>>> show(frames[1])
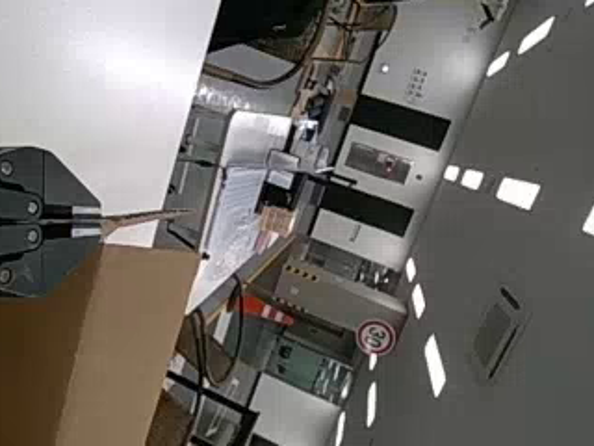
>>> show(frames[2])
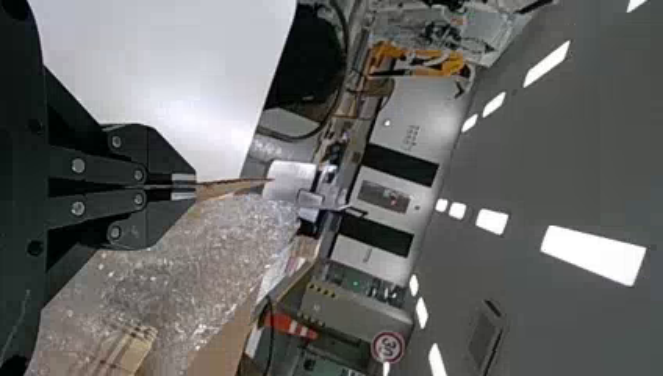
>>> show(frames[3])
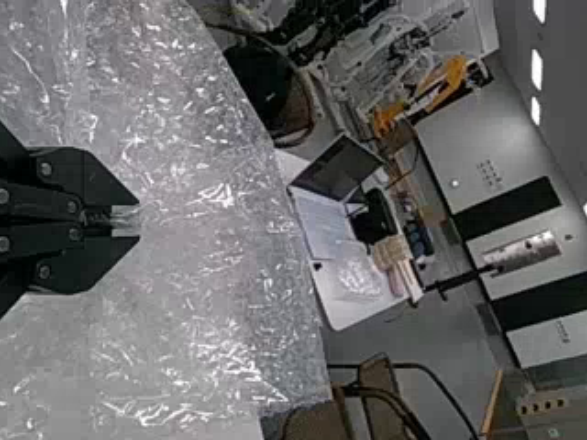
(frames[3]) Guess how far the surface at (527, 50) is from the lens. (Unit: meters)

approximately 6.54 meters

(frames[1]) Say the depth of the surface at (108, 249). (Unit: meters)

approximately 0.24 meters

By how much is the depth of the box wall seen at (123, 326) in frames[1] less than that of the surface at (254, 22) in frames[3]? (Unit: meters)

3.08 meters

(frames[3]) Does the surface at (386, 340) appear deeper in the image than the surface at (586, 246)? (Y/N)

N

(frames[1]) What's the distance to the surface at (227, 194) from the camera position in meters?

approximately 1.09 meters

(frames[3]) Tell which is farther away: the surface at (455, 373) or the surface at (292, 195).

the surface at (455, 373)

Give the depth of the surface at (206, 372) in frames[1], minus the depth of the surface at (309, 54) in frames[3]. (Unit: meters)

-1.42 meters

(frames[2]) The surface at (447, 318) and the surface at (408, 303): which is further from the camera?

the surface at (408, 303)

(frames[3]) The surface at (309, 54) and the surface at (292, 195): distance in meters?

approximately 2.38 meters

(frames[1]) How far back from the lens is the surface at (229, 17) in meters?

approximately 1.10 meters

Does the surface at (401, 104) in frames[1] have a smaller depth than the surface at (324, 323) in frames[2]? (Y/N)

N

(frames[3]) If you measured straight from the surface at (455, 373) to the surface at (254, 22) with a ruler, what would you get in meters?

approximately 4.37 meters

